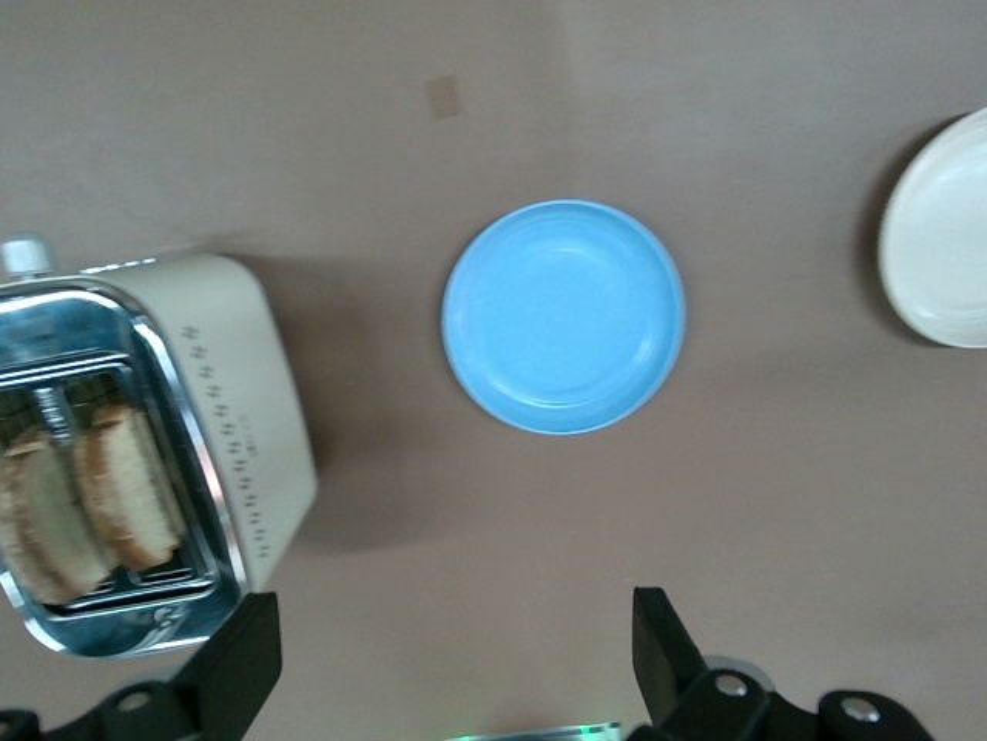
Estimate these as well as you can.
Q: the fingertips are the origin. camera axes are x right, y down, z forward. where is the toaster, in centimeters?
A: (-18.3, -8.5, 18.8)
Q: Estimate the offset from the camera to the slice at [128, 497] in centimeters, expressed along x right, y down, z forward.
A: (-21.0, 6.9, 33.7)
